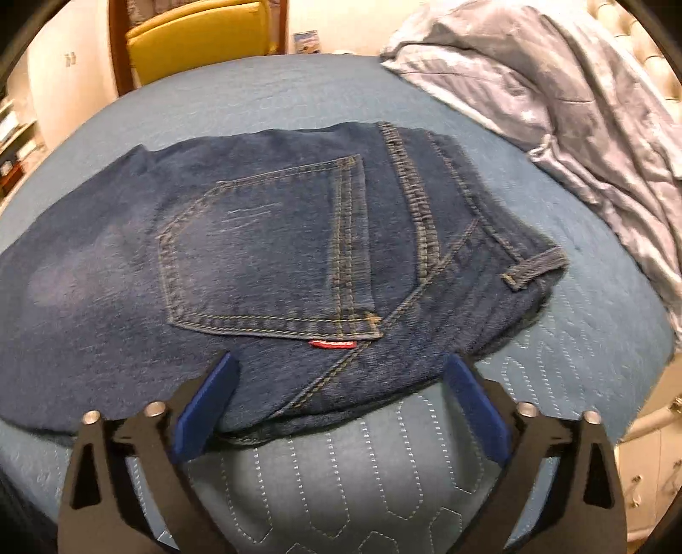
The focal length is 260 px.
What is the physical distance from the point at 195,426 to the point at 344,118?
0.39 m

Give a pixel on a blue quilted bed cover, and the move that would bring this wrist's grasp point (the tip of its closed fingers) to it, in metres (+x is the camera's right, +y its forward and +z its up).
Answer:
(341,489), offset (-0.002, -0.037, -0.060)

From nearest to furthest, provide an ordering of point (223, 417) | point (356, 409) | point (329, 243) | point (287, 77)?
point (223, 417) → point (356, 409) → point (329, 243) → point (287, 77)

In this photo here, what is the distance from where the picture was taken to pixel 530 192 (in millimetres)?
261

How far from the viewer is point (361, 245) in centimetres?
13.3

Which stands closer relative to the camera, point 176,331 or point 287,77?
point 176,331

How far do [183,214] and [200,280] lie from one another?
0.190 ft

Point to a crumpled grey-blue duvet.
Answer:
(575, 98)

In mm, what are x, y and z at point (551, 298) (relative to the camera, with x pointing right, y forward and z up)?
(171, 164, -14)

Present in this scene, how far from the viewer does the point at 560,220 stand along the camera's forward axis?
0.24 m

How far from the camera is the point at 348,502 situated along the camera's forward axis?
0.292 feet

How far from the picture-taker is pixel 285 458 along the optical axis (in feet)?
0.32

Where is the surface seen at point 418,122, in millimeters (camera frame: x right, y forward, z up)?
(120, 348, 255)

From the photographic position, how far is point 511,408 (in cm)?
6.3

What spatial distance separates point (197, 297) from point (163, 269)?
0.107ft

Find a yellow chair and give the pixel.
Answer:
(200, 38)

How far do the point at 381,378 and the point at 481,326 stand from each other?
2.11 inches

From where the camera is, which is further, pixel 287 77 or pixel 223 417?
pixel 287 77

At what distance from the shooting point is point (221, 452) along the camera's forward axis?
9.4 centimetres

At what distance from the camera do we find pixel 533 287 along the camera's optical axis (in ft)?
0.39
